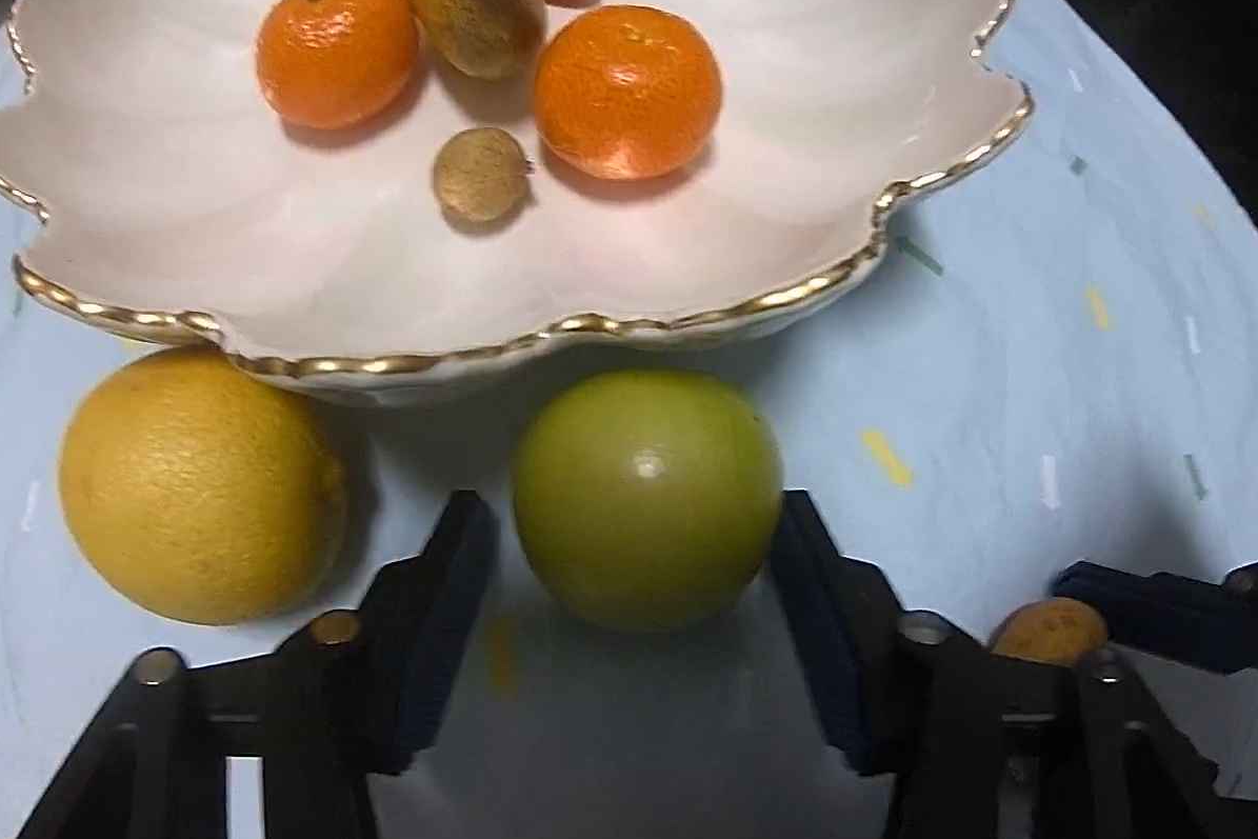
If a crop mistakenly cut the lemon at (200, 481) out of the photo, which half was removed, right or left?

left

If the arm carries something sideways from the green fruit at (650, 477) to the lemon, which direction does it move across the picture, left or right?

left

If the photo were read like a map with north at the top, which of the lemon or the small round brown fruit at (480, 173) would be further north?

the small round brown fruit

